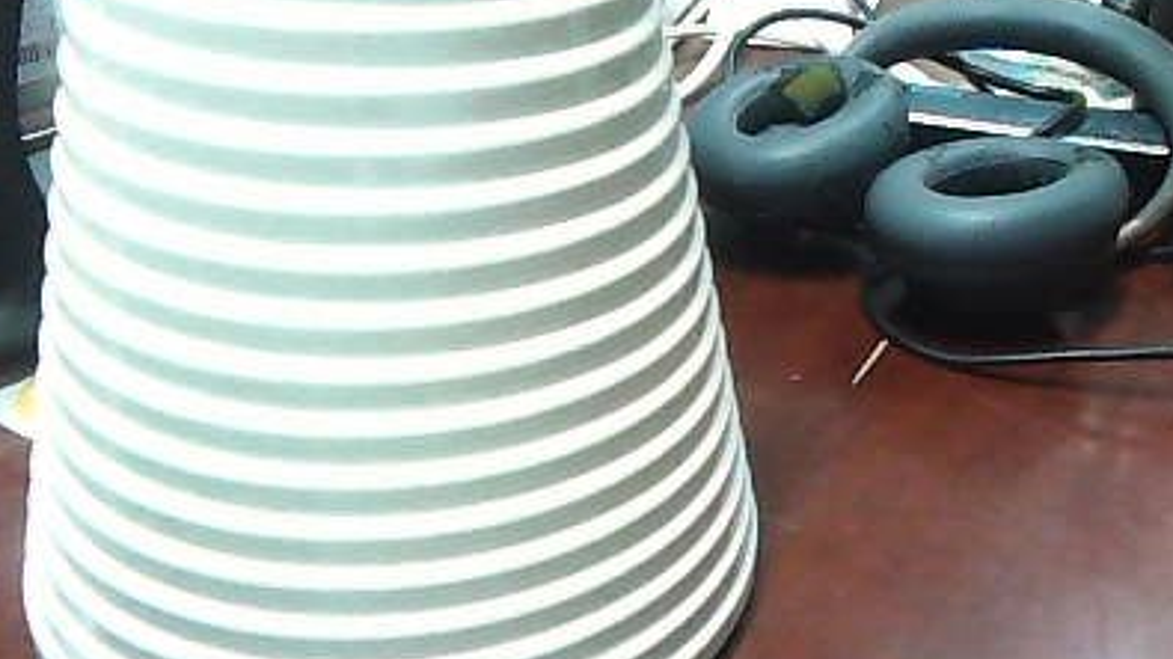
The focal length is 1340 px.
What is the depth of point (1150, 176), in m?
0.53
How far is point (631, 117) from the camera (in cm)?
25.7
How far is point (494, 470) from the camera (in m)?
0.26
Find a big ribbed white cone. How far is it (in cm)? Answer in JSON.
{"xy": [369, 218], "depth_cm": 23.3}
